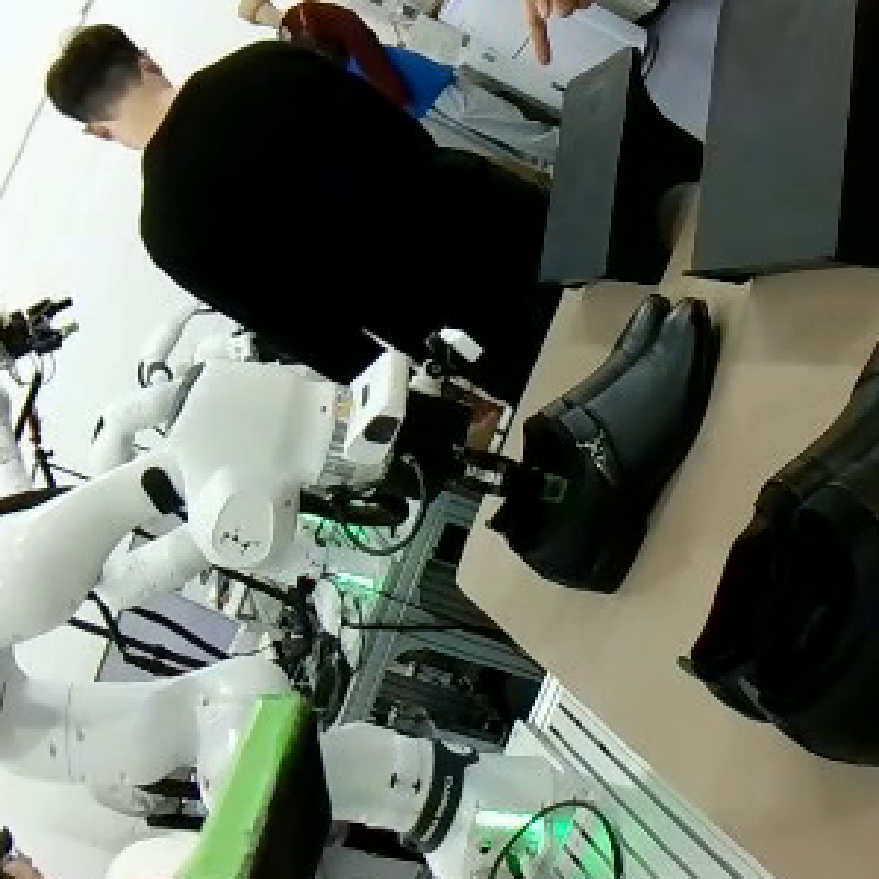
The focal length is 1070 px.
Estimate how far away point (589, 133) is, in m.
1.119
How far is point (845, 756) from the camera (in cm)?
51.2
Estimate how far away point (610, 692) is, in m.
0.849
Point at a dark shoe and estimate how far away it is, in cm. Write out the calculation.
Location: (615, 445)
Edges: (541, 572), (667, 313)
Apparent size = √((667 − 541)² + (572 − 313)²) = 288 px
Actual size ≈ 25.0 cm
Distance = focal length × actual size ÷ apparent size = 1070 × 25.0 ÷ 288 = 92.9 cm
